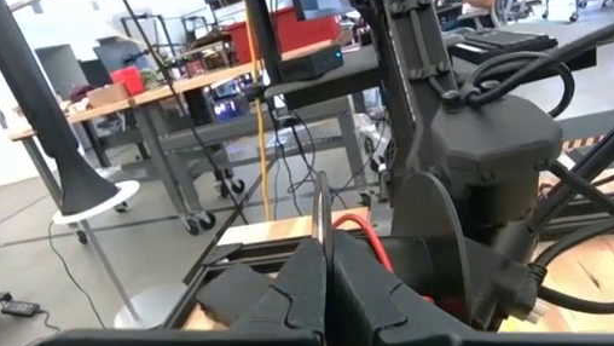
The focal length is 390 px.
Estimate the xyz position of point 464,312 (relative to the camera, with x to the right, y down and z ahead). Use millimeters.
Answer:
(73, 65, 183)

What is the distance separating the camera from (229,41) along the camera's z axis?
82.63 inches

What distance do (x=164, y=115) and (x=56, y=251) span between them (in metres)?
1.519

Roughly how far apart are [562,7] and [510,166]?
5.885 meters

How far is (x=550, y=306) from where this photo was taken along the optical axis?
43.4 centimetres

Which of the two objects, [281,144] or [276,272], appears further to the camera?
[281,144]

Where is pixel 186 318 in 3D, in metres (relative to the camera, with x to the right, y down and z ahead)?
(-0.185, 0.223, 0.584)

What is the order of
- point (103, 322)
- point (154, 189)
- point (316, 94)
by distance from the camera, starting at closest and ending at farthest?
point (316, 94) → point (103, 322) → point (154, 189)

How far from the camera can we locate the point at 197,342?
0.109 feet

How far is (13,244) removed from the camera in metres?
3.365

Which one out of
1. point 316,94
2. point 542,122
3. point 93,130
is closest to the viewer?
point 542,122

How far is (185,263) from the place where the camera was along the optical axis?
2259 millimetres

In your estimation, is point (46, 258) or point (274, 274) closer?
point (274, 274)

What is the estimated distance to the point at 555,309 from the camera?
0.431 metres

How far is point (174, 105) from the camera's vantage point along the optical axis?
102.97 inches

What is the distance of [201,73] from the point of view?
7.663 ft

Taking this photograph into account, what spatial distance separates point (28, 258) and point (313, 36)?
9.360 feet

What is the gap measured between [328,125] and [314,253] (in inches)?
85.02

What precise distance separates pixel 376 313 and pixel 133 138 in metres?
3.533

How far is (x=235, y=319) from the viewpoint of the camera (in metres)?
0.510

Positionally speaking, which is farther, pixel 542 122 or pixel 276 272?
pixel 276 272

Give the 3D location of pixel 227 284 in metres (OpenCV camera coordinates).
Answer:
(-0.120, 0.169, 0.581)

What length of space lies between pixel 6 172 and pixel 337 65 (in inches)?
220.83
